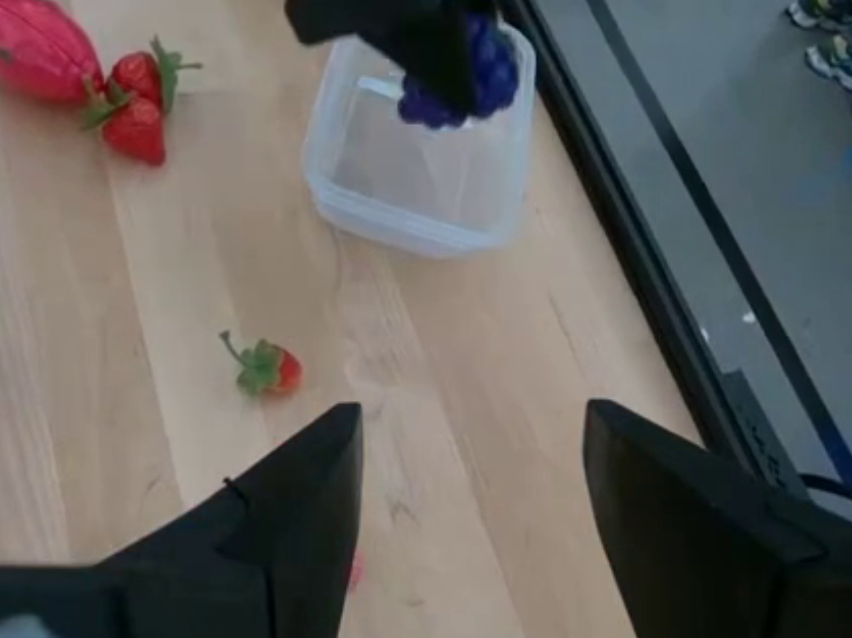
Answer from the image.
Which of the red fruit @ column 35, row 49 or the small strawberry @ column 272, row 369 leaves more empty space between itself and the top of the image?
A) the small strawberry B) the red fruit
A) the small strawberry
Which object has less sideways clearance from the picture's right border, the small strawberry @ column 272, row 369 or the red fruit @ column 35, row 49?
A) the small strawberry B) the red fruit
A) the small strawberry
Using pixel coordinates with the origin at the top-left corner, does the small strawberry @ column 272, row 369 have a smaller x value than the red fruit @ column 35, row 49?
A) yes B) no
B) no
Cropping in from just one edge, from which edge, top or bottom, would the red fruit @ column 35, row 49 survive longer than the small strawberry @ column 272, row 369?
A) bottom B) top
A) bottom
